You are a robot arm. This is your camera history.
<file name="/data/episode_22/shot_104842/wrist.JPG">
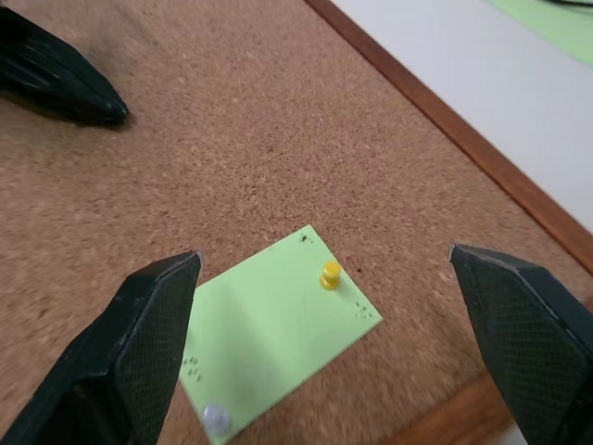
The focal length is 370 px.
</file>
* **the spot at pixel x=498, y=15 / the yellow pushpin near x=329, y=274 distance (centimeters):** 32.3
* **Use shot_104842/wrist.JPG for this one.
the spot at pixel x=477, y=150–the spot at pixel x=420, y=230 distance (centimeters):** 6.9
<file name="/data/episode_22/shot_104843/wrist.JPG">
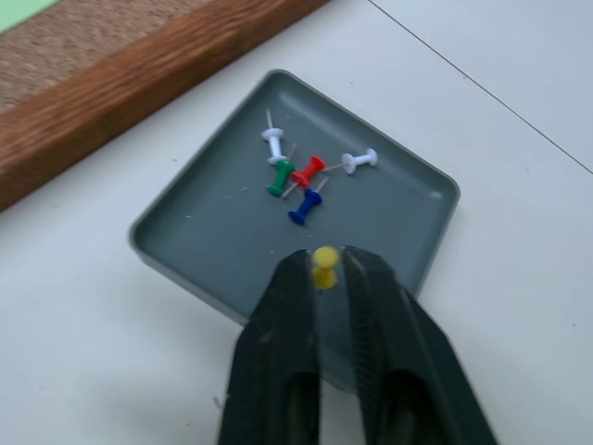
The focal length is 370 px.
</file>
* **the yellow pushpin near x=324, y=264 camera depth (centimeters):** 9.4
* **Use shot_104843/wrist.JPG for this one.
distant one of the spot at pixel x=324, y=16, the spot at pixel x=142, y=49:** spot at pixel x=324, y=16
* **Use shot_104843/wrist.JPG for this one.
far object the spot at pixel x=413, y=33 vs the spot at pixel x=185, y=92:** spot at pixel x=413, y=33
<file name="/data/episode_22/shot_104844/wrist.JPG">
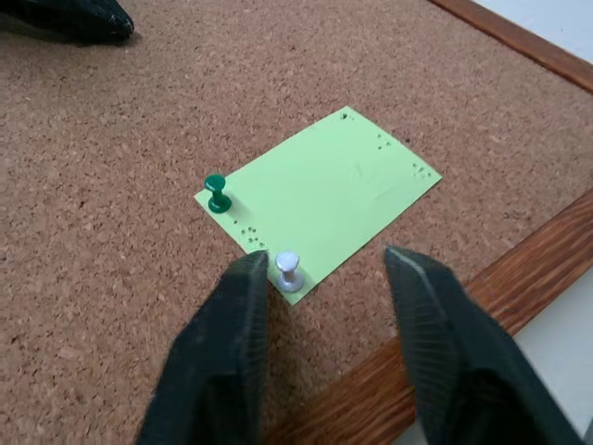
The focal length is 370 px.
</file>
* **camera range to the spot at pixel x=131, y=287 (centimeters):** 10.6
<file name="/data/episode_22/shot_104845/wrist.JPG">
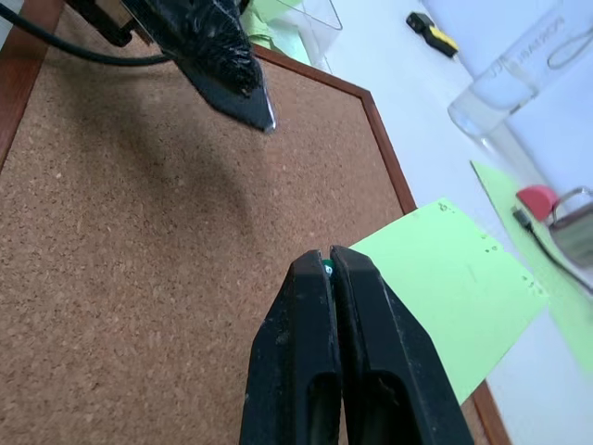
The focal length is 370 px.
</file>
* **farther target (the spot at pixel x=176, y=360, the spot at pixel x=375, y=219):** spot at pixel x=375, y=219
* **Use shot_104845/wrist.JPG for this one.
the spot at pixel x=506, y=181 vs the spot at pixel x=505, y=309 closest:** spot at pixel x=505, y=309
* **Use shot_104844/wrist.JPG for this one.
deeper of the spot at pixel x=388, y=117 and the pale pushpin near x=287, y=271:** spot at pixel x=388, y=117
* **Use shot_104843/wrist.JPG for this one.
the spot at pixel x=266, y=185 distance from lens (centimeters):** 13.9
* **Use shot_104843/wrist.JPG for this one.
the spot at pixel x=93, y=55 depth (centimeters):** 12.8
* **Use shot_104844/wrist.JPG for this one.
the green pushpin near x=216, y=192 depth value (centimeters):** 11.4
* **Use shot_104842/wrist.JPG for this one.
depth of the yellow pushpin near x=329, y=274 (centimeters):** 14.2
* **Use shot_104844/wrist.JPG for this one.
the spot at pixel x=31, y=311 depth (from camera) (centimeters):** 10.1
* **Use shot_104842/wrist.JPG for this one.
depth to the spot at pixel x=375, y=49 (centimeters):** 25.0
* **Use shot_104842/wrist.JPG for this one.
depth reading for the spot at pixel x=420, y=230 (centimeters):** 16.7
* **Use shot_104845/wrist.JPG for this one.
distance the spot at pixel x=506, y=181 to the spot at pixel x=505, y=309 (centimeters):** 43.2
